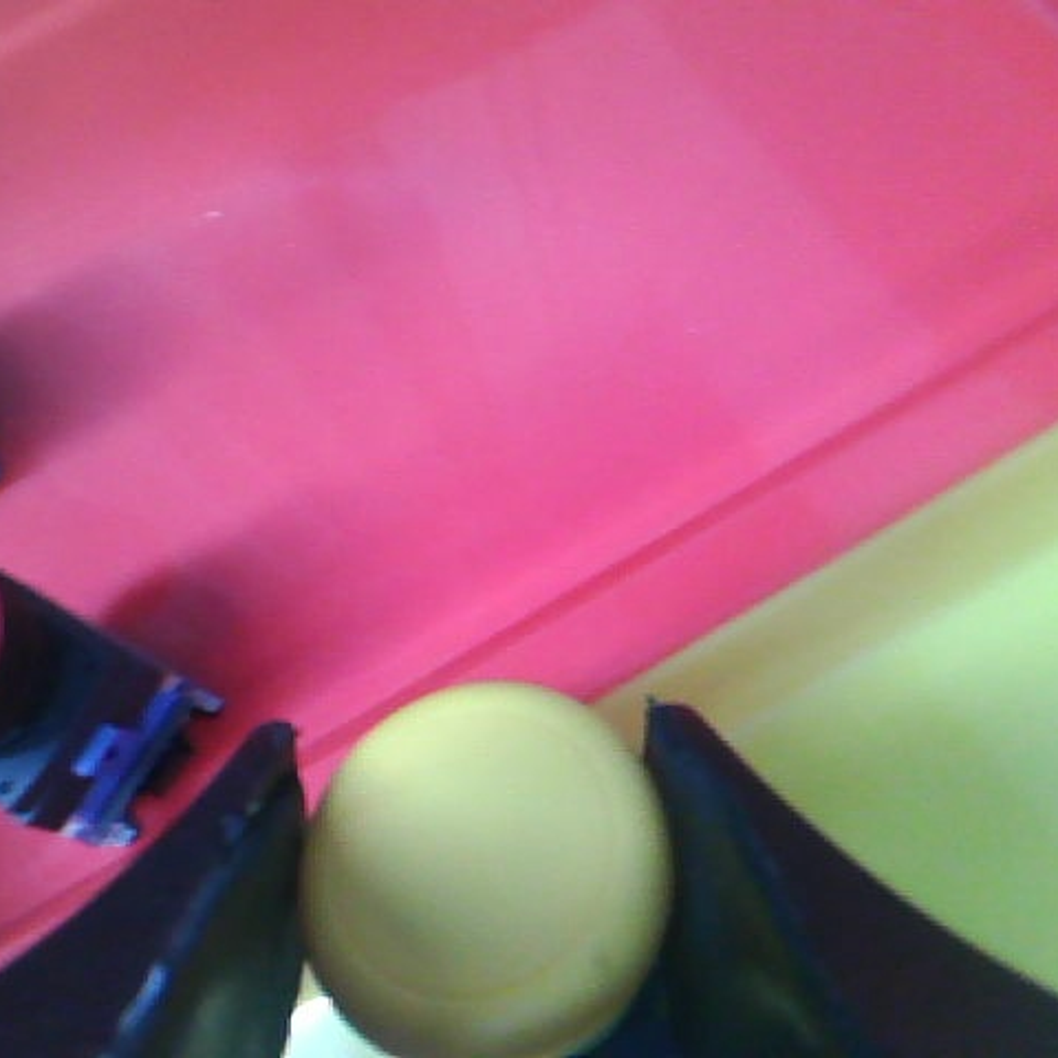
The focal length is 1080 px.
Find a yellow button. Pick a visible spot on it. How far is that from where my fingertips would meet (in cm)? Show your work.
Where the fingertips would meet: pixel (493, 801), depth ~ 11.7 cm
Yellow button: pixel (488, 871), depth ~ 9.5 cm
Ahead = object depth - fingertip depth = 9.5 - 11.7 = -2.2 cm
Right of the fingertips ~ -0.1 cm
Down from the fingertips ~ 0.0 cm
Straight-line distance = sqrt(ahead**2 + right**2 + down**2) = sqrt((-2.2)**2 + (-0.1)**2 + 0.0**2) = 2.2 cm
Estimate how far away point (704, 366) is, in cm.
21.0
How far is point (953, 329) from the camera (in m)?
0.203
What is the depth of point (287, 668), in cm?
20.1
